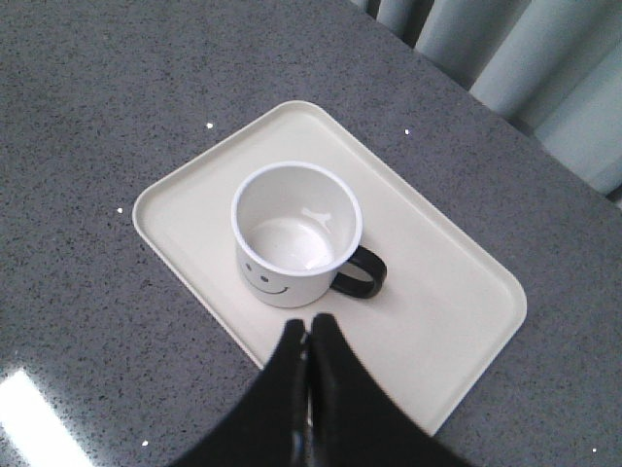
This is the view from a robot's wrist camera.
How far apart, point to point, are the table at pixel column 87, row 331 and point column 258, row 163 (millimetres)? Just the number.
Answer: 204
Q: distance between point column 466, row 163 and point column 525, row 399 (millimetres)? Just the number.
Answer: 231
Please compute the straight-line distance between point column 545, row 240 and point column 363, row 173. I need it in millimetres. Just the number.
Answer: 188
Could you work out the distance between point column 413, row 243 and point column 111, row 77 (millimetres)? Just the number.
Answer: 339
